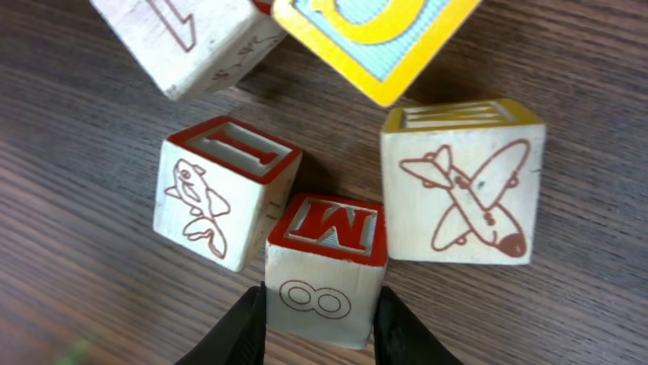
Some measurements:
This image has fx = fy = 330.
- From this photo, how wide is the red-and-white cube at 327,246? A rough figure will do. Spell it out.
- three centimetres
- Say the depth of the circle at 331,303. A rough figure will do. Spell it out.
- nine centimetres
